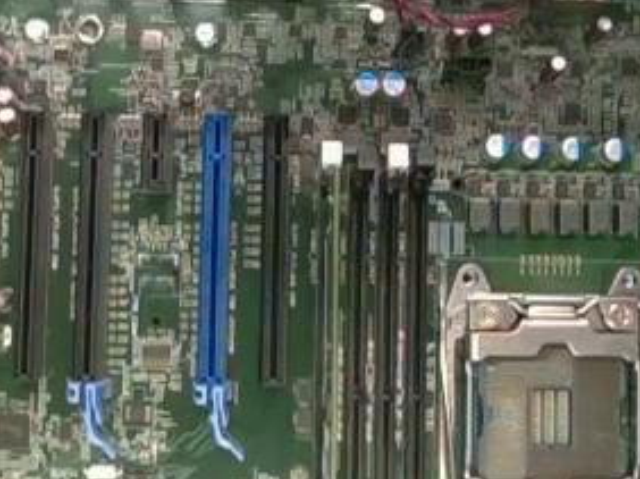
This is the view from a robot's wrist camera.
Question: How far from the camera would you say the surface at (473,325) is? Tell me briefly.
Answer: Looks like 30.7 centimeters.

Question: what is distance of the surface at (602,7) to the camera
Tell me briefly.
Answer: Looks like 32.0 centimeters.

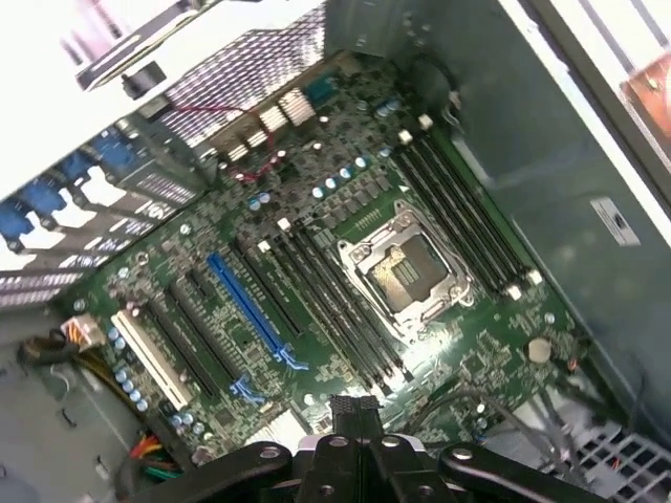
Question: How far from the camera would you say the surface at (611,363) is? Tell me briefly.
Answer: Looks like 33.2 centimeters.

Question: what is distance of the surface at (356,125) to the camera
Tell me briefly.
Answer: Looks like 33.3 centimeters.

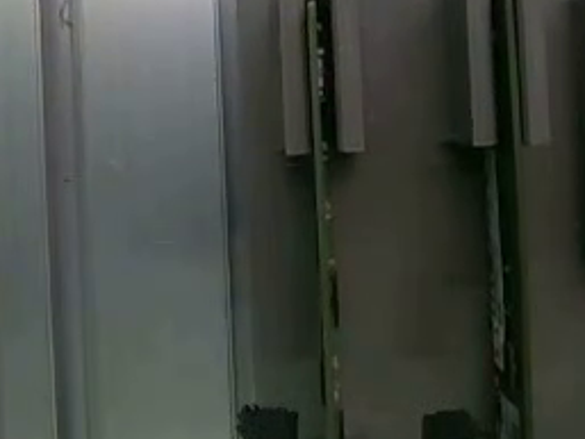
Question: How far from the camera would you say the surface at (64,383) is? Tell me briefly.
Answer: Looks like 20.7 centimeters.

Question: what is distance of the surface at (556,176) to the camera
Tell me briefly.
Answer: Looks like 19.4 centimeters.

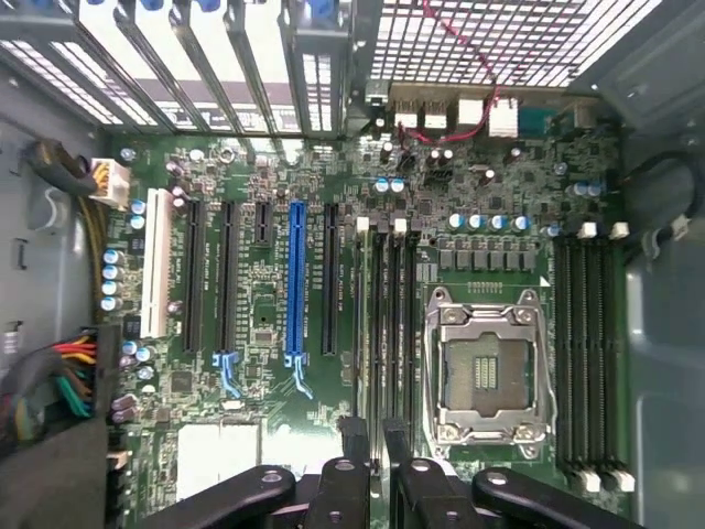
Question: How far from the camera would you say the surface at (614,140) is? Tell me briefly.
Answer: Looks like 28.3 centimeters.

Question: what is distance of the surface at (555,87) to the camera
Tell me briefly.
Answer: Looks like 24.4 centimeters.

